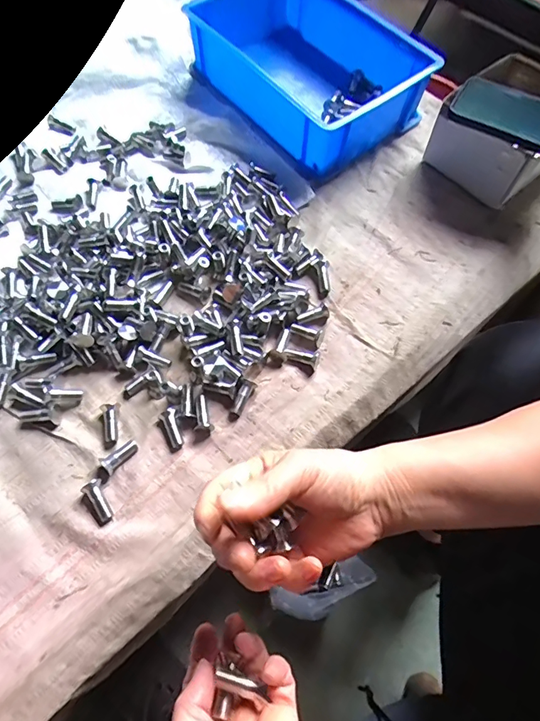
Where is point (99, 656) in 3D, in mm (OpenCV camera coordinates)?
(-138, 240, 362)

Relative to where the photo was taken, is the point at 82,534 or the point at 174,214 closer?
the point at 82,534

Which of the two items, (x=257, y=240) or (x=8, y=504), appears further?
(x=257, y=240)

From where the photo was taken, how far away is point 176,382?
45.6 cm

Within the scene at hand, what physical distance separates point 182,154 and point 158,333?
26.1 centimetres

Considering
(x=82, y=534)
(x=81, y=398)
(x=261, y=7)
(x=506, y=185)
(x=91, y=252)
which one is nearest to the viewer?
(x=82, y=534)

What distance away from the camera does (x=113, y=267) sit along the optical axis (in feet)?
1.552

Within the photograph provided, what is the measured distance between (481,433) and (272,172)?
16.60 inches

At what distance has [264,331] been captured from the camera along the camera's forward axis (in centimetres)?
46.4

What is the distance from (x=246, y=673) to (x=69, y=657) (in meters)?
0.156

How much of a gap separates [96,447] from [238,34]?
65.3 cm

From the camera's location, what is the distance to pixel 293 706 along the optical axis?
0.272 meters

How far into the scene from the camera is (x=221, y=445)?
1.402ft

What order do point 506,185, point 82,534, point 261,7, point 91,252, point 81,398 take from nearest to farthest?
point 82,534 < point 81,398 < point 91,252 < point 506,185 < point 261,7

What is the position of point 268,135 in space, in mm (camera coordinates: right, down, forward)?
(-3, -310, 618)

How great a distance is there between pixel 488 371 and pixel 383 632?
17.93 inches

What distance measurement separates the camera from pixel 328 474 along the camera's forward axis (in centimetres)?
26.1

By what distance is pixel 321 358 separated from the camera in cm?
46.8

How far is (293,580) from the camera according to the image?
25.4 centimetres

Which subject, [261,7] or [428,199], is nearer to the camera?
[428,199]

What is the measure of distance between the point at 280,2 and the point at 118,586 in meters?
0.830

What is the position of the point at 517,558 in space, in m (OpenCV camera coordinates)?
(0.187, 0.150, 0.346)

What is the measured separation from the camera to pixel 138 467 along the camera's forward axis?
16.23 inches
